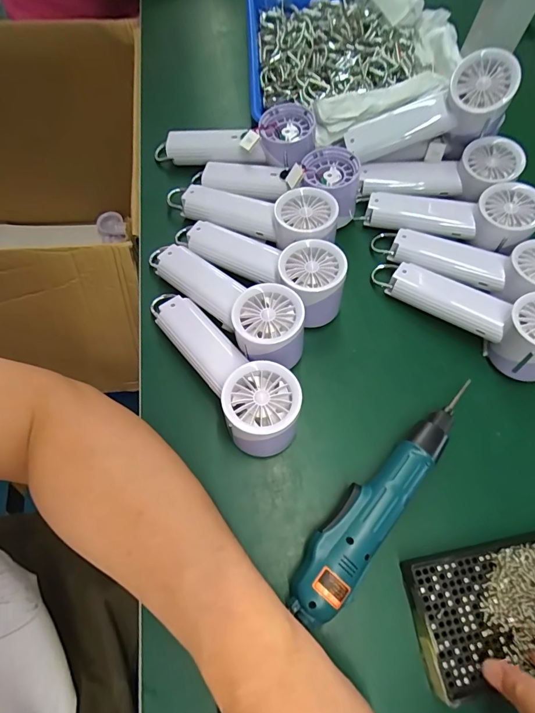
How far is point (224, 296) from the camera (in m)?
0.353
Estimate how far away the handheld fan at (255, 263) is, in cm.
39.7
